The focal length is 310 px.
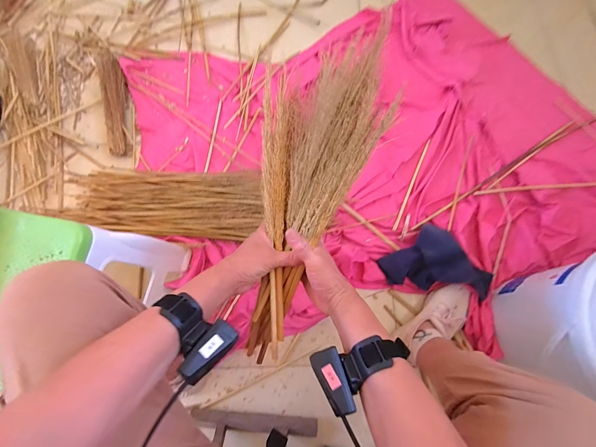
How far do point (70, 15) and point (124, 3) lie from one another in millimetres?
178

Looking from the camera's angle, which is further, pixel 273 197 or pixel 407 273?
pixel 407 273

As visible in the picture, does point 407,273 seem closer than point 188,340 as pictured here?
No

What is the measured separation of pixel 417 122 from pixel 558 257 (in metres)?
0.477

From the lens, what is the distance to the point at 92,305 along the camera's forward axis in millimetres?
348

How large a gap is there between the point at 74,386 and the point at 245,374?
493 millimetres

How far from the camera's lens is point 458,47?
91.9 cm

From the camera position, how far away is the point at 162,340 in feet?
1.019

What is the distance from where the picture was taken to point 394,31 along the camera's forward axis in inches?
37.39

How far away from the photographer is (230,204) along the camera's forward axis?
0.758m

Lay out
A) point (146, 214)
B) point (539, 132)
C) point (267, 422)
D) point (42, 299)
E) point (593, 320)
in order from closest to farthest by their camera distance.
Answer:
point (42, 299), point (593, 320), point (267, 422), point (146, 214), point (539, 132)

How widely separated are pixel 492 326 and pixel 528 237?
0.842 ft

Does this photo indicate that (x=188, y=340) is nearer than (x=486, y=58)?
Yes

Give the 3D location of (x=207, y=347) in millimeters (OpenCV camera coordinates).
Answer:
(-98, 135, 332)

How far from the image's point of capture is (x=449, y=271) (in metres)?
0.681

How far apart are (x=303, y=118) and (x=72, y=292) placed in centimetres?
35.6

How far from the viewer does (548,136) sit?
839 millimetres

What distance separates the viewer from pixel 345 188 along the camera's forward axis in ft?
1.342

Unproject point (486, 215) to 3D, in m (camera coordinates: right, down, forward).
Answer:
(0.472, -0.020, 0.767)

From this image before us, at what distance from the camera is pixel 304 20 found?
98.7cm

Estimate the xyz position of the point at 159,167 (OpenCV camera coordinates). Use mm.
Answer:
(-381, -155, 839)

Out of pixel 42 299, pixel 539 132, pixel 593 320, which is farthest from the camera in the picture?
pixel 539 132

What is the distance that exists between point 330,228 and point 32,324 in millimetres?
592
